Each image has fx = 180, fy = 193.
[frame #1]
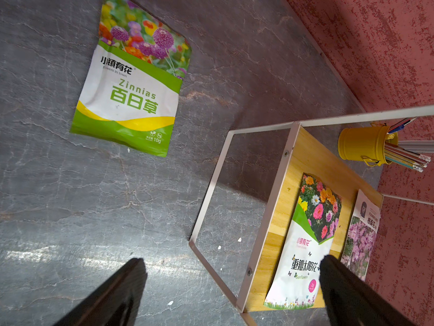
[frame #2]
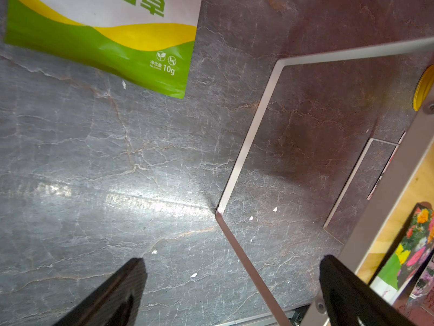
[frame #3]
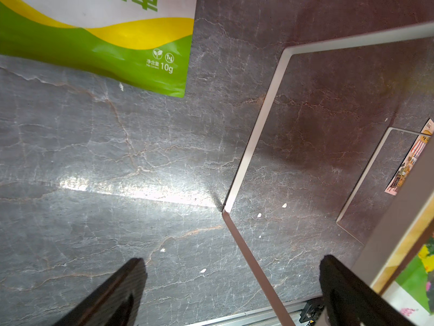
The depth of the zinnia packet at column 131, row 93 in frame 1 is 26.1 centimetres.
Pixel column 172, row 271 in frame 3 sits 26.0 centimetres from the camera.
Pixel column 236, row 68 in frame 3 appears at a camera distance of 18.7 centimetres.
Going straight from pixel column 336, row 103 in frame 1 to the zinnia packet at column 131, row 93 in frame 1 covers 52.3 centimetres.
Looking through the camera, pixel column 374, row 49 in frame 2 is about 12.2 centimetres away.
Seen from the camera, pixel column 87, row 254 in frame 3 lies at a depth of 20.8 centimetres.
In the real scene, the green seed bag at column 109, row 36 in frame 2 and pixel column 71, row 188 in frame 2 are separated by 12.7 centimetres, point to point.
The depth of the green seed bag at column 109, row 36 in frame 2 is 14.8 centimetres.
